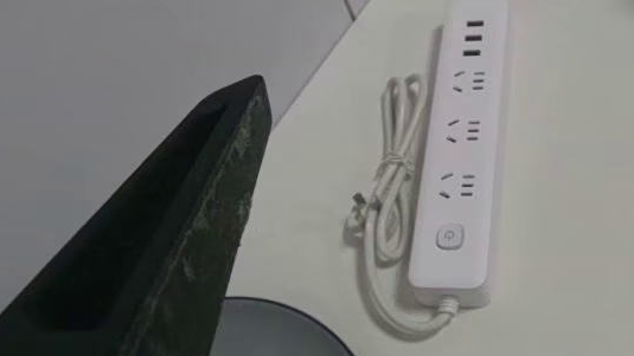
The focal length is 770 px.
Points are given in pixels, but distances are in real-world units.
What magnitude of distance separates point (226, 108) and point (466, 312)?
0.392 meters

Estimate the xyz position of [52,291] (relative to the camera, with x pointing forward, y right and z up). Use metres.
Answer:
(0.087, -0.026, -0.011)

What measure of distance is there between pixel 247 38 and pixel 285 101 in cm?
7.5

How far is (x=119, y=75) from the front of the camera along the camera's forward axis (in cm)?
46.2

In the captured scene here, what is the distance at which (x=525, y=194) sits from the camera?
50.2 cm

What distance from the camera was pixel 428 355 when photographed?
18.72 inches

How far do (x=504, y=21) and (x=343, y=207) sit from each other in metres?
0.176

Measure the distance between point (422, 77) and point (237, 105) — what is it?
0.470 m

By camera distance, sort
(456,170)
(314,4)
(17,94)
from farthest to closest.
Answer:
(314,4) > (456,170) > (17,94)

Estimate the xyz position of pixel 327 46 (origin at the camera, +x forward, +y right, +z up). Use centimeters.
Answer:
(60.6, 1.0, 10.3)

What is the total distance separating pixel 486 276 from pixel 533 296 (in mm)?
40

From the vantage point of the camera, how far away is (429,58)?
1.917 ft

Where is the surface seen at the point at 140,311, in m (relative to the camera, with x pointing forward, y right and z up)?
(0.083, -0.017, -0.013)

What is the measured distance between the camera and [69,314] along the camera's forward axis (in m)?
0.086

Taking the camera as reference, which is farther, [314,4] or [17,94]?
[314,4]

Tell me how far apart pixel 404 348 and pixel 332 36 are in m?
0.254

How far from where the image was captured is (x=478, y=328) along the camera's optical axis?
472mm

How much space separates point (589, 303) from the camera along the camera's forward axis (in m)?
0.454

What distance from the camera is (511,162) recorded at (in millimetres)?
517

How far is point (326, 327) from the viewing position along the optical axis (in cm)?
49.0

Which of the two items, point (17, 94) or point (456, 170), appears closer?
point (17, 94)

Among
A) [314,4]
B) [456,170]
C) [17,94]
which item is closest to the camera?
[17,94]

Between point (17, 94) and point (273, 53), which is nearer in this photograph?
point (17, 94)
